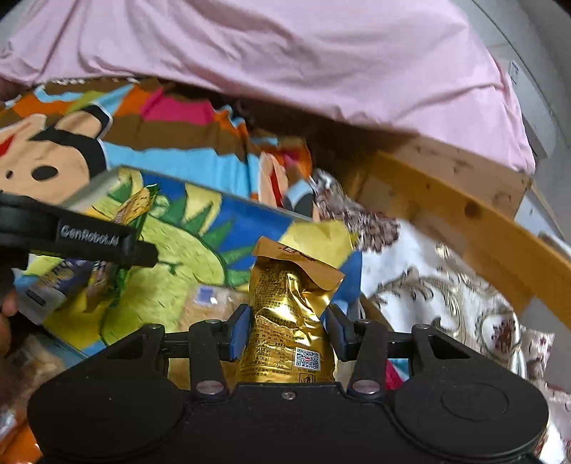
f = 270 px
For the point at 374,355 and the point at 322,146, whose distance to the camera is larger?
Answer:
the point at 322,146
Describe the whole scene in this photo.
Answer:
A black gripper is in the foreground with a shiny packet between its jaws, and more packets lie around it on a brightly coloured surface. Behind are patterned fabrics, a plain pink cloth and a wooden frame. Part of a hand and another dark device show at the left edge.
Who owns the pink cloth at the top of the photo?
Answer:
The photo can't show who owns the pink cloth, so I can't tell.
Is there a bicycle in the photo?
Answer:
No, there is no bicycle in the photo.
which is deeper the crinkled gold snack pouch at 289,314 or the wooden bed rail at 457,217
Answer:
the wooden bed rail
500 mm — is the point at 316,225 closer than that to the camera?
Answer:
yes
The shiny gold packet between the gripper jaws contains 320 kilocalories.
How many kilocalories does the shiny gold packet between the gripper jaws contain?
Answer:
It contains 320 kilocalories.
